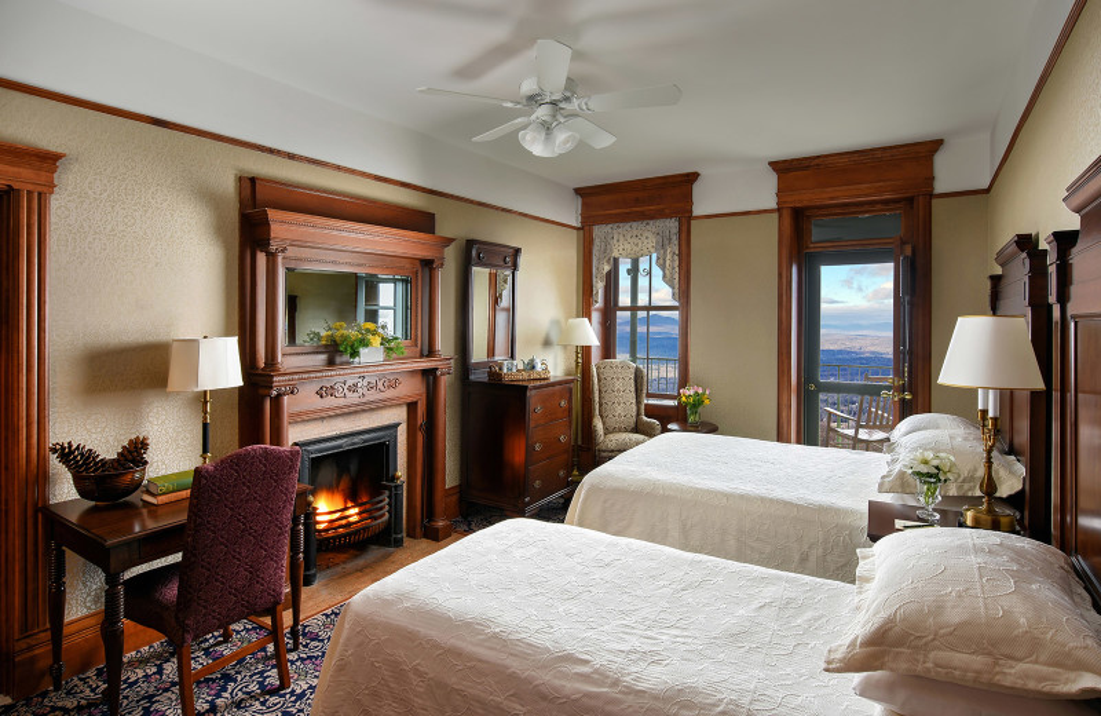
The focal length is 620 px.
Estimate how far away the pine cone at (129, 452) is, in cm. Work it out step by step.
Edge pixels: (113, 460), (148, 460)
Physical size ≈ 14.3 cm
Size in pixels = 148 - 113 = 35 px
Distance from the camera = focal length × physical size / size in pixels = 620 × 14.3 / 35 = 253.3 cm
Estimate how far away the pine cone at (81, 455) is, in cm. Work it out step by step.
Edge pixels: (49, 450), (104, 467)
Physical size ≈ 22.8 cm
Size in pixels = √((104 - 49)² + (467 - 450)²) = 58 px
Distance from the camera = focal length × physical size / size in pixels = 620 × 22.8 / 58 = 243.7 cm
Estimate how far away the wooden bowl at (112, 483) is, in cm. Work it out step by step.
Edge pixels: (73, 484), (145, 479)
Physical size ≈ 28.7 cm
Size in pixels = √((145 - 73)² + (484 - 479)²) = 72 px
Distance from the camera = focal length × physical size / size in pixels = 620 × 28.7 / 72 = 247.1 cm
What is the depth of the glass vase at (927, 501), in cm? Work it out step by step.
Edge pixels: (929, 478), (928, 523)
Physical size ≈ 17.0 cm
Size in pixels = √((929 - 928)² + (523 - 478)²) = 45 px
Distance from the camera = focal length × physical size / size in pixels = 620 × 17.0 / 45 = 234.2 cm
